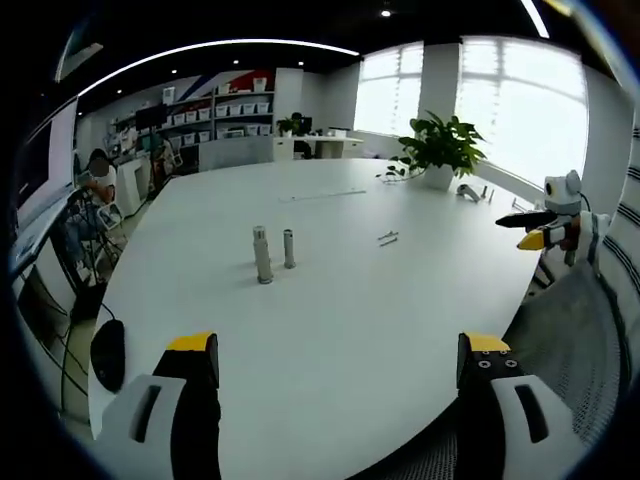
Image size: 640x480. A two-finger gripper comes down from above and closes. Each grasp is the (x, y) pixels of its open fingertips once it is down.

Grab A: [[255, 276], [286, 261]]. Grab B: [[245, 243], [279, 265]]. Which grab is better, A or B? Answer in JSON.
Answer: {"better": "B", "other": "misses"}

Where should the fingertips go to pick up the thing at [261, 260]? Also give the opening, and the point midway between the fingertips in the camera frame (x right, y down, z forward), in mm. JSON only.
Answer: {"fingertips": [[247, 256], [274, 252]], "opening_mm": 42, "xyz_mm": [-108, 15, 304]}

